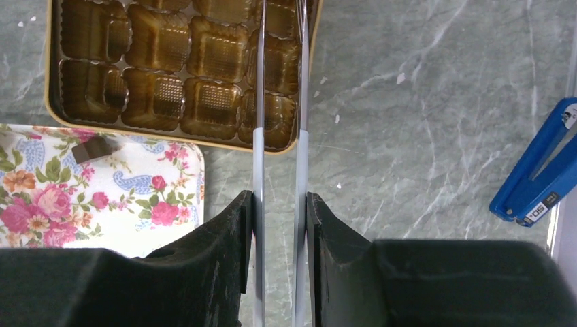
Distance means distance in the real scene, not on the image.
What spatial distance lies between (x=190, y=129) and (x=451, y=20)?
27.1 cm

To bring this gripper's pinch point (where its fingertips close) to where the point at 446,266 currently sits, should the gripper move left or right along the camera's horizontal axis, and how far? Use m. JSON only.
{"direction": "right", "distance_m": 0.022}

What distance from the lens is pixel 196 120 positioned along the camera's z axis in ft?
0.84

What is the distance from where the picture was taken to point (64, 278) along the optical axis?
0.102 feet

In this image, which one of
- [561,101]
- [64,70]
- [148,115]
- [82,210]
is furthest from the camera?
[561,101]

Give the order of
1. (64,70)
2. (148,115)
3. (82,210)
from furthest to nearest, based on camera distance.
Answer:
(82,210), (148,115), (64,70)

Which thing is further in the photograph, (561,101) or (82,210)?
(561,101)

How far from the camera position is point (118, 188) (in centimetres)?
26.8

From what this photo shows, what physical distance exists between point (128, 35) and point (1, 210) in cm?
19.7

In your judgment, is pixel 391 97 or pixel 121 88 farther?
pixel 391 97

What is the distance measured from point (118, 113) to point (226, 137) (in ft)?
0.27

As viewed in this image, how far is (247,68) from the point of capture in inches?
10.15

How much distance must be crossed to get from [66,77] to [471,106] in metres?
0.36

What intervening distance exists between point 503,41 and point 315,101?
20.7 cm

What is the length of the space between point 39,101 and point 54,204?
0.09 metres

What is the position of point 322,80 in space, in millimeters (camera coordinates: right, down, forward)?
(28, -78, 282)

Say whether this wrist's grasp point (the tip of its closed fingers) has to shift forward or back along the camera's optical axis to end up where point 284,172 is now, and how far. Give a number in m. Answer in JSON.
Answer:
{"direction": "forward", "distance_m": 0.142}

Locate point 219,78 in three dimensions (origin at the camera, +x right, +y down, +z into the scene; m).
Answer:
(-0.065, -0.072, 0.256)

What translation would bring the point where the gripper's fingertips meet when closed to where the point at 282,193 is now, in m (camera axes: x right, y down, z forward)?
(-0.006, 0.013, 0.145)

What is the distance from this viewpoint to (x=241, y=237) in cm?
9.8

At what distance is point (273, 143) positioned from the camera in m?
0.24

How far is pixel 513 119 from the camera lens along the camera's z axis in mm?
318

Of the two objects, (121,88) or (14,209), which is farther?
(14,209)

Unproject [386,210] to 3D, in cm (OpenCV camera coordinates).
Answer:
(9.9, 5.2, 31.4)

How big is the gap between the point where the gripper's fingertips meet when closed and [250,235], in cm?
3.4

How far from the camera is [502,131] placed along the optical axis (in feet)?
1.04

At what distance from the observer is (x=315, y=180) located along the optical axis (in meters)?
0.30
